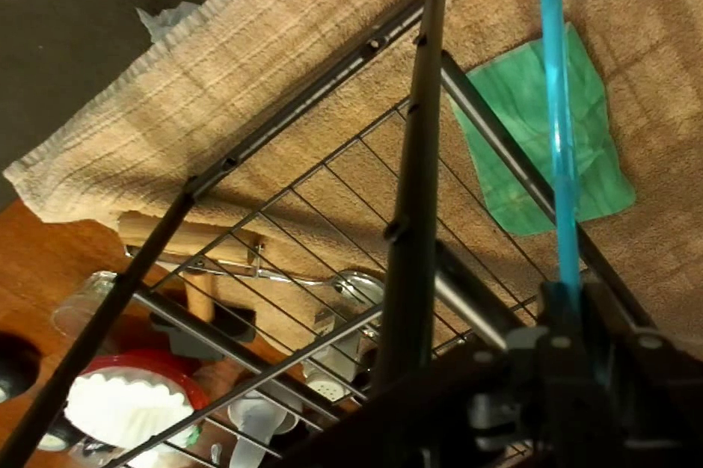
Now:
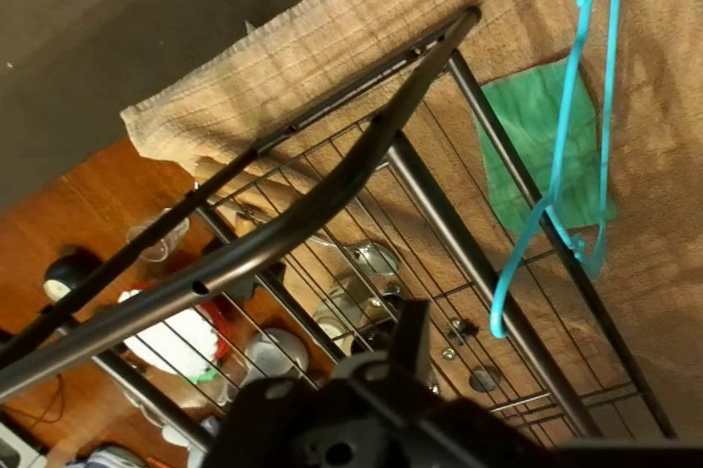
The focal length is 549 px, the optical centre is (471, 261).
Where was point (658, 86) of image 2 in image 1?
[675, 43]
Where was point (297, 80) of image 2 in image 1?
[225, 100]
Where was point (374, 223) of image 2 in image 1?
[356, 250]
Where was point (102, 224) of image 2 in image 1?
[18, 303]
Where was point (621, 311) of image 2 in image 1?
[645, 296]
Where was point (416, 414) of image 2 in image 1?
on the gripper
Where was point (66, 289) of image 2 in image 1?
out of view
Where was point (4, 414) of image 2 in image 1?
out of view
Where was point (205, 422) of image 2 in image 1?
out of view
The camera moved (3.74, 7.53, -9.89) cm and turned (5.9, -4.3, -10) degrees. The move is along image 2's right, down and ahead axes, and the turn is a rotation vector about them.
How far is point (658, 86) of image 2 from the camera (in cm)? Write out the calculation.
Match in image 1: (675, 43)
Lens distortion: small
Without the rotation = (675, 43) rotated by (-5.9, 4.3, 10) degrees = (746, 142)
Disparity in x = 746 − 658 = 88 px
Pixels from centre = 746 − 471 = 275 px
Depth = (focal length × move right − pixels from centre × move ahead) / disparity = (549 × 3.74 − 275 × (-9.89)) / 88 = (2053.26 − (-2719.75)) / 88 = 4773.01 / 88 = 54.2 cm
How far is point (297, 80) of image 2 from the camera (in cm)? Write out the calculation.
Match in image 1: (225, 100)
Lens distortion: small
Without the rotation = (225, 100) rotated by (-5.9, 4.3, 10) degrees = (303, 129)
Disparity in y = 129 − 80 = 49 px
Pixels from centre = 129 − 261 = -132 px
Depth = (focal length × move down − pixels from centre × move ahead) / disparity = (549 × 7.53 − (-132) × (-9.89)) / 49 = (4133.97 − 1305.48) / 49 = 2828.49 / 49 = 57.7 cm
